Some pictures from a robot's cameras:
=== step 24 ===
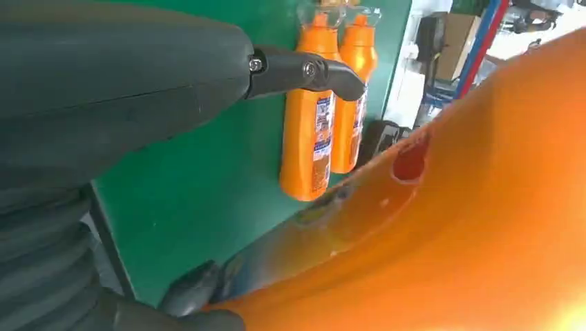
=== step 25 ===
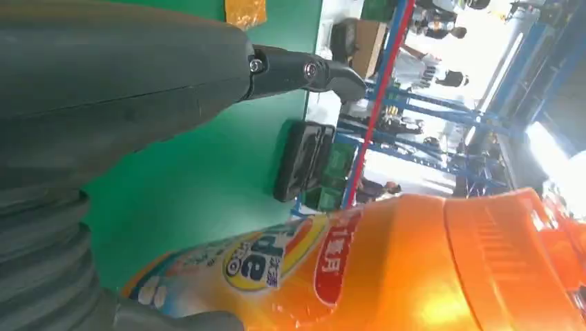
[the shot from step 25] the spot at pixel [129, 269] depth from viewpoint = 41.2 cm
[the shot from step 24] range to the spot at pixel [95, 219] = 26.4 cm
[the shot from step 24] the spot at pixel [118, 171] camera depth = 26.3 cm
